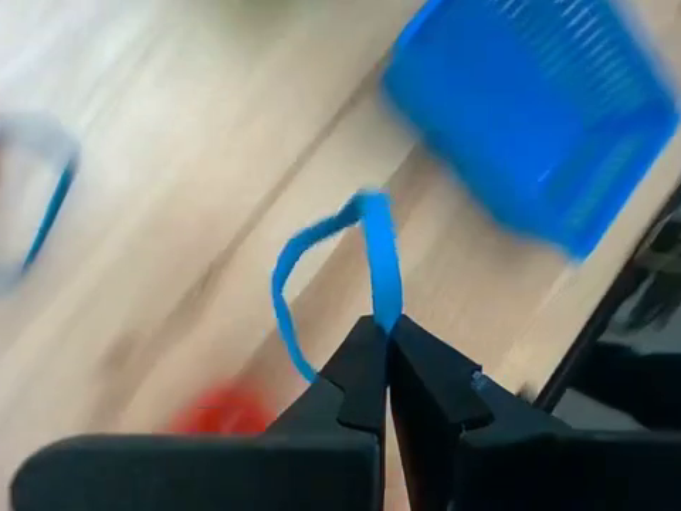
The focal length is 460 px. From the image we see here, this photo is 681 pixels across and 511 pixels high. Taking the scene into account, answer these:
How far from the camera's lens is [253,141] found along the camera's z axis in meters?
0.23

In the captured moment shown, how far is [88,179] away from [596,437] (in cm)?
22.5

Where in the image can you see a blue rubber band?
[329,278]

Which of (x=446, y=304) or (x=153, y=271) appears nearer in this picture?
(x=153, y=271)

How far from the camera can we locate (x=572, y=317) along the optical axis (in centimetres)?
32.3

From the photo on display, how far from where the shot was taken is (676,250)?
311 millimetres

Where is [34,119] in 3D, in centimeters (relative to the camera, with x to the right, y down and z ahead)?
(-13.4, -5.9, 19.9)

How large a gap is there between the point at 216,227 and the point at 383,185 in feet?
0.31

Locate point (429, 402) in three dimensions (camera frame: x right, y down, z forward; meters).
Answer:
(0.013, 0.022, 0.067)

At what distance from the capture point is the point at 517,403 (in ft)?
0.21

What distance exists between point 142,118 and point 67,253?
7.1 cm

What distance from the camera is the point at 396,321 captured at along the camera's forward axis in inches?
3.87

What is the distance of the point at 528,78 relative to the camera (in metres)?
0.29

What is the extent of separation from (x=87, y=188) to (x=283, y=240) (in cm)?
9.5

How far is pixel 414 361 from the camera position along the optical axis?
0.257 ft

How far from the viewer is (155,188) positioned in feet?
0.72

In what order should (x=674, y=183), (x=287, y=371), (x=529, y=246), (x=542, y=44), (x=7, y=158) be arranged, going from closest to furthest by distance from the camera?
(x=7, y=158)
(x=287, y=371)
(x=542, y=44)
(x=529, y=246)
(x=674, y=183)

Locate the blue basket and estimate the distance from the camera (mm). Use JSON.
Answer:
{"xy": [536, 118], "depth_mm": 294}

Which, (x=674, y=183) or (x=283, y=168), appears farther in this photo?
(x=674, y=183)
